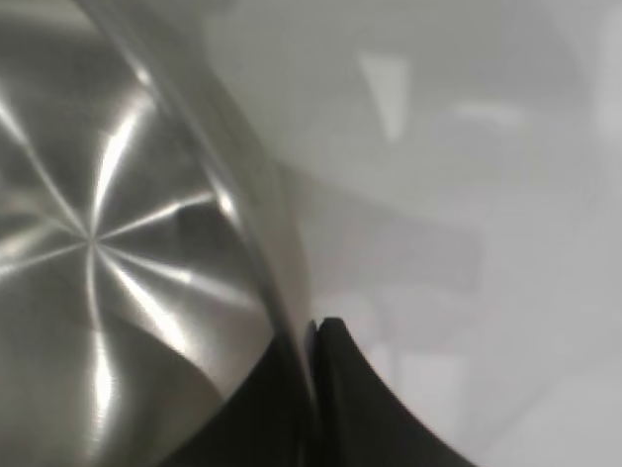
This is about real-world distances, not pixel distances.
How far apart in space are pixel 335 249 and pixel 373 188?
0.031 meters

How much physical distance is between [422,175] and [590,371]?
0.100m

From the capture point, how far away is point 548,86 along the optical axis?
17.1 cm

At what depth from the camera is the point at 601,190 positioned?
0.176 metres

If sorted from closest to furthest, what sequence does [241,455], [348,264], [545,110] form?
[241,455]
[545,110]
[348,264]

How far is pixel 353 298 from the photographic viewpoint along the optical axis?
217mm

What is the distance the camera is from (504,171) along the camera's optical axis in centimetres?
18.4

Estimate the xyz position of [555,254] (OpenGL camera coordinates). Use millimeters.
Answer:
(90, -8, -188)

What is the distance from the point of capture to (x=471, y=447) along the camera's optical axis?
0.223 meters

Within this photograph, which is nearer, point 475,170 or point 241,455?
point 241,455

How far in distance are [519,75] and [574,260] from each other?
7.0cm

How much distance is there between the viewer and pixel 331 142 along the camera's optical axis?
0.198 metres

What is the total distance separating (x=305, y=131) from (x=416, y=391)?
4.77 inches

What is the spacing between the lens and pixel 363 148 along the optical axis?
0.196 m

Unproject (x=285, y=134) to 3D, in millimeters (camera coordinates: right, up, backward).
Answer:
(-10, 40, -202)

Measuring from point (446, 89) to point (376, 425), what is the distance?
0.136 metres

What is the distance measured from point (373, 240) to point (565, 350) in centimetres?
8.4

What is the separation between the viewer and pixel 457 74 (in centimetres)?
17.8

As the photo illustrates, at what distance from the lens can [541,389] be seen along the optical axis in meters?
0.206

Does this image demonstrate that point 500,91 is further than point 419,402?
No

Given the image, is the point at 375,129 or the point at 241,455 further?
the point at 375,129

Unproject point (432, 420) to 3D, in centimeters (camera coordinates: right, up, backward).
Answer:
(5.3, -8.2, -22.4)

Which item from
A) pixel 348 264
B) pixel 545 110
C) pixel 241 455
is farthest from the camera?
pixel 348 264
